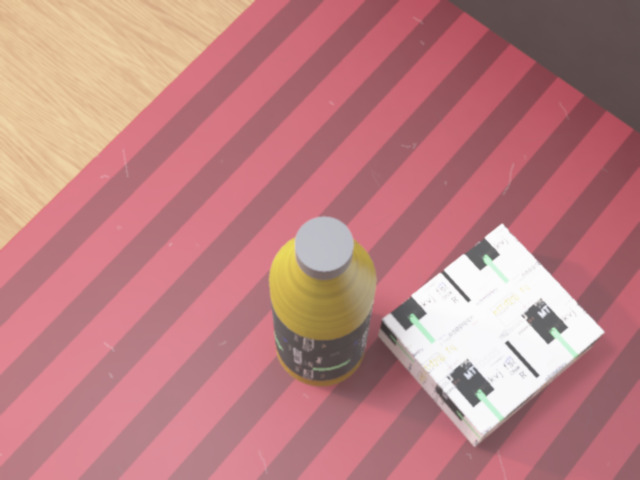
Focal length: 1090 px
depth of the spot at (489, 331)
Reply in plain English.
68.9 cm from the camera.
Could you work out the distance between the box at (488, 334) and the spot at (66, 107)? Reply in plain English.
It's about 117.1 cm.
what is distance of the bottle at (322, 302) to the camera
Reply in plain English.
The camera is 58.2 cm from the bottle at (322, 302).
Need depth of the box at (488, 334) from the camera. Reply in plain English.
The box at (488, 334) sits about 68.9 cm away.
